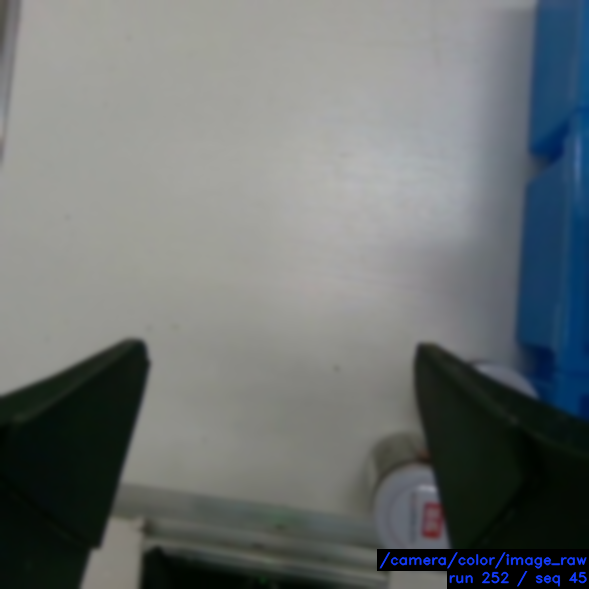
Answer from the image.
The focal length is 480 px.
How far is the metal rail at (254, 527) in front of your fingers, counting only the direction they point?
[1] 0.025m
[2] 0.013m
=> 1
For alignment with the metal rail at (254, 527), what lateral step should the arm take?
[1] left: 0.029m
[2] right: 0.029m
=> 1
